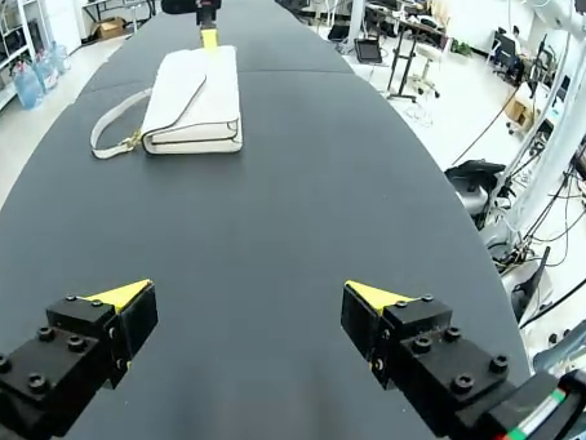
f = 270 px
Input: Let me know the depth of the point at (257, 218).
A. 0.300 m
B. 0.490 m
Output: A
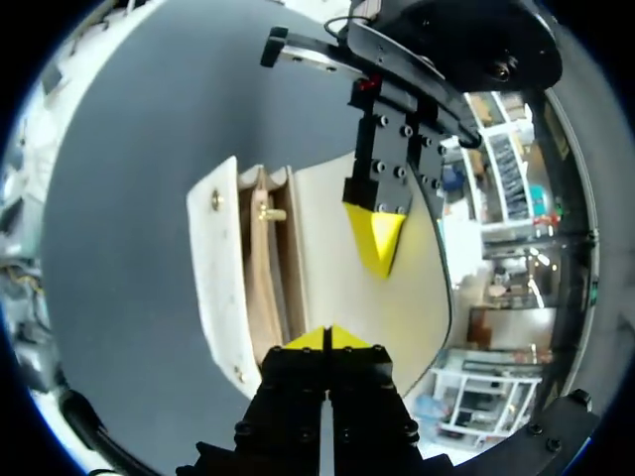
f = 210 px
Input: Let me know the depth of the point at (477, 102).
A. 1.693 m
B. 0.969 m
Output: A
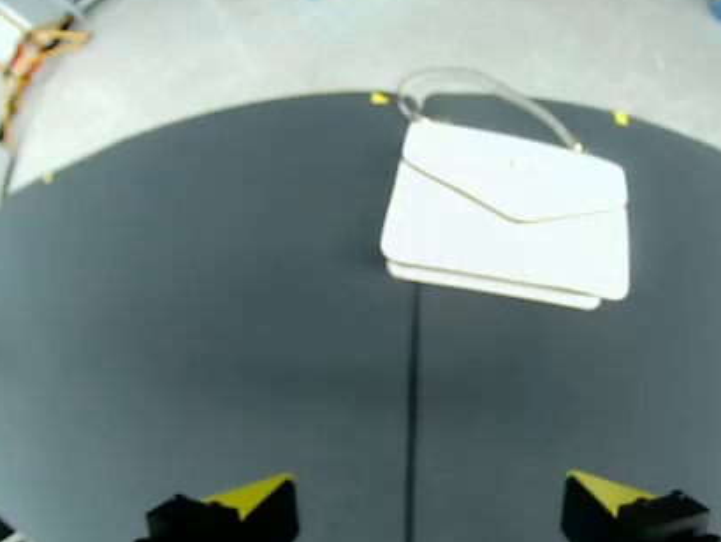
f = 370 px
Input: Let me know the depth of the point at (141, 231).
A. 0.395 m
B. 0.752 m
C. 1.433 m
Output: A
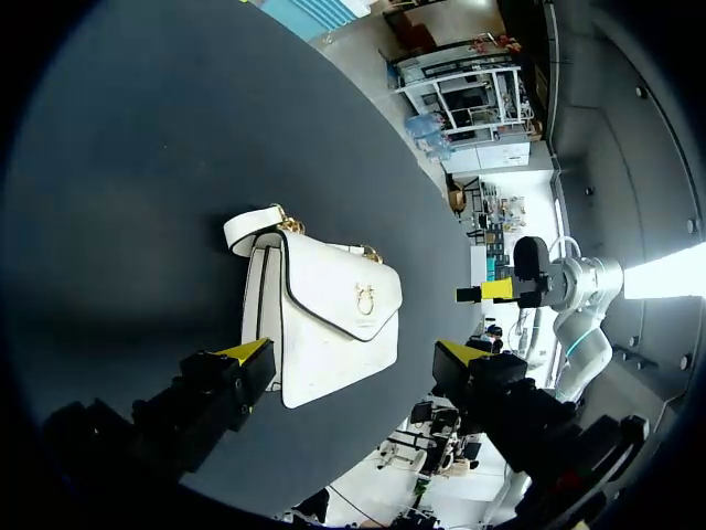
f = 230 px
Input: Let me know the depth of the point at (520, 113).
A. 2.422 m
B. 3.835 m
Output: A
